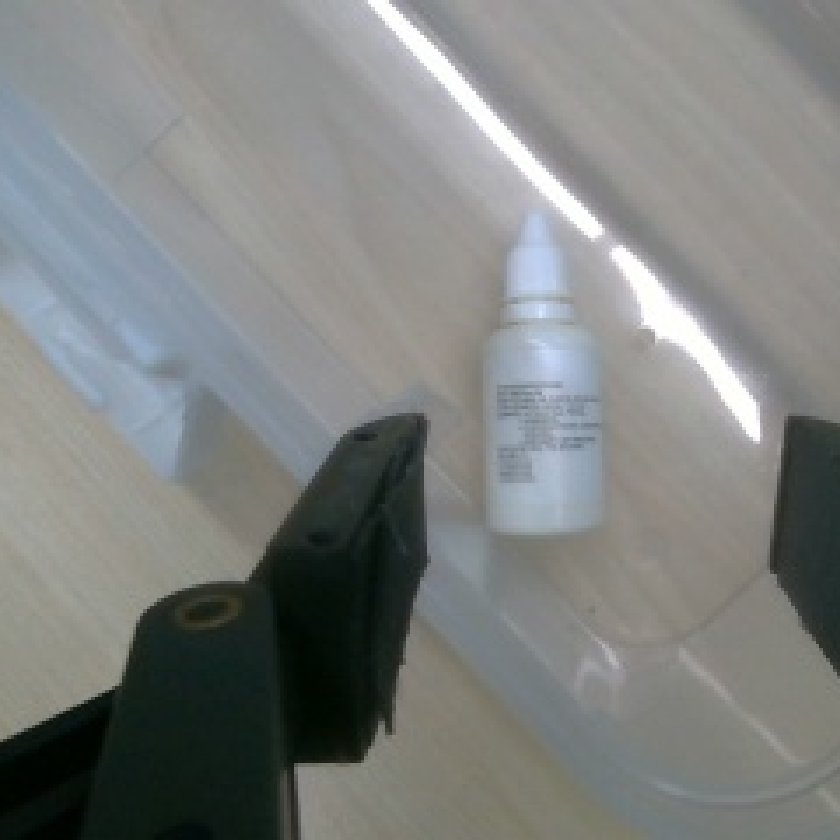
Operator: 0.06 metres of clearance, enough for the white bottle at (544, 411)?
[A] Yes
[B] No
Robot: A
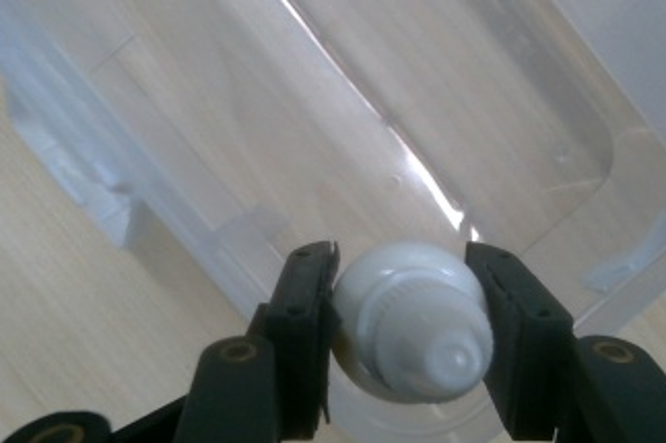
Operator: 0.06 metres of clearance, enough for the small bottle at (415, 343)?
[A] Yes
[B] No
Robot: A
